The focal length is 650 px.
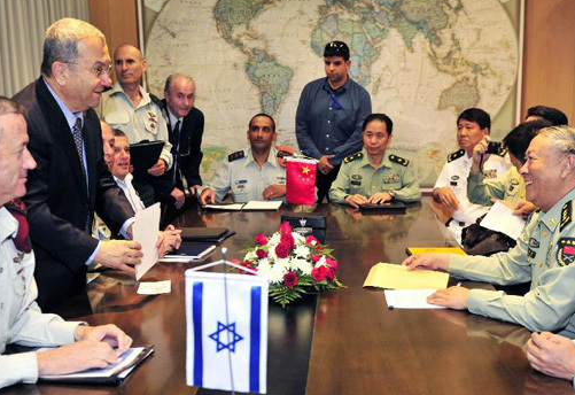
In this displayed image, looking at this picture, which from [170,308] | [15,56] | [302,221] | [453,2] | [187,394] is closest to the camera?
[187,394]

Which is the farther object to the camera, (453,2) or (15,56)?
(453,2)

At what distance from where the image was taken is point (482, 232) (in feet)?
10.4

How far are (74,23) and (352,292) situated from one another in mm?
1487

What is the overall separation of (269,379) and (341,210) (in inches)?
102

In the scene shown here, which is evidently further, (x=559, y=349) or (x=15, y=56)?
(x=15, y=56)

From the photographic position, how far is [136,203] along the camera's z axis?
12.0 ft

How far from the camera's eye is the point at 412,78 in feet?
20.7

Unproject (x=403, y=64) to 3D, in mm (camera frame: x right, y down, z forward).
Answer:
(1127, -1288, 6310)

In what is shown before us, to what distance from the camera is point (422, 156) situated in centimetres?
644

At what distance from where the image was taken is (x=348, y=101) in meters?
5.65

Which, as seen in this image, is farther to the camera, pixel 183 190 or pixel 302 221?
pixel 183 190

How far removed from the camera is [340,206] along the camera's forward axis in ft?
14.6

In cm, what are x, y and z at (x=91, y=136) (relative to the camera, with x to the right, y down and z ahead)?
(-83, -26, 276)

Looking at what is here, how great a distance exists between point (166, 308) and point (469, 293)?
1.03 metres

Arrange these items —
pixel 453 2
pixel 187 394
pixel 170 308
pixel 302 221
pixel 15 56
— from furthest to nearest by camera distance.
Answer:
pixel 453 2
pixel 15 56
pixel 302 221
pixel 170 308
pixel 187 394

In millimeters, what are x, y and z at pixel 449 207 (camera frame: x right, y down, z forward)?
(1156, 70, 4610)

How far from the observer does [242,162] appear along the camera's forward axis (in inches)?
194

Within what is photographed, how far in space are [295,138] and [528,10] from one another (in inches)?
100

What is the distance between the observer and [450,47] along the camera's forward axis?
625 cm

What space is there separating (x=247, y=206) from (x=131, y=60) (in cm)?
143

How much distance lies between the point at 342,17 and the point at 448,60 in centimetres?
110

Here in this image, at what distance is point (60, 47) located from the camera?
252cm
